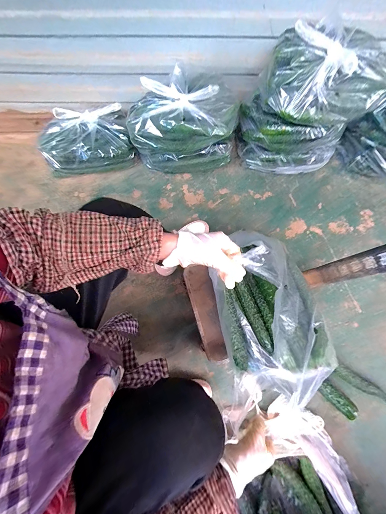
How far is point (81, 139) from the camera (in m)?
0.826
